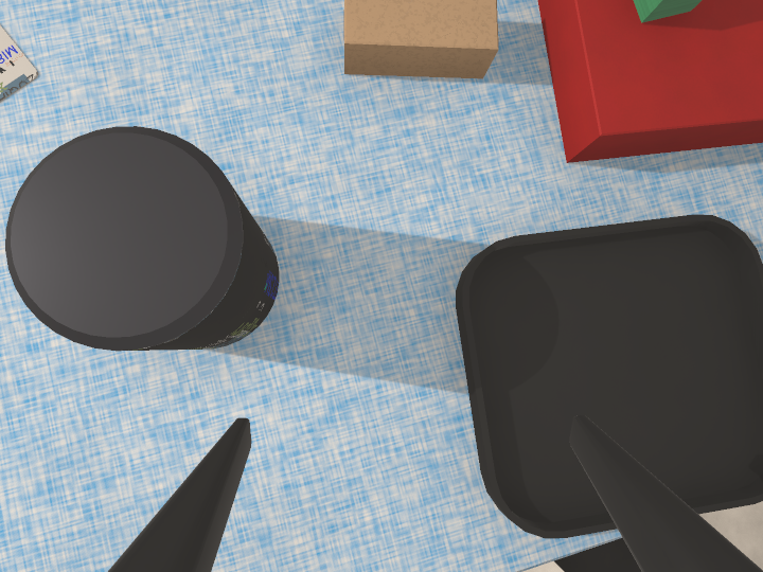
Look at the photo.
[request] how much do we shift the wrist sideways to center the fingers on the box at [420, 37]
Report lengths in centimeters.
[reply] 1.9 centimeters to the right.
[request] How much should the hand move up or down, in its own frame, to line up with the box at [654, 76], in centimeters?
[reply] 7.5 centimeters up.
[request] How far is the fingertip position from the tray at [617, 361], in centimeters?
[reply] 20.9 centimeters.
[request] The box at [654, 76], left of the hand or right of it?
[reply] Right.
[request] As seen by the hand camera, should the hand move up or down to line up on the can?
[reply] Up.
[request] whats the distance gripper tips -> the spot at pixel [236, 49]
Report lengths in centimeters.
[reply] 25.6 centimeters.
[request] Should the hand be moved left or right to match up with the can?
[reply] Left.
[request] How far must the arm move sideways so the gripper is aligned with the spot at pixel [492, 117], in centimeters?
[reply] 6.3 centimeters to the right.
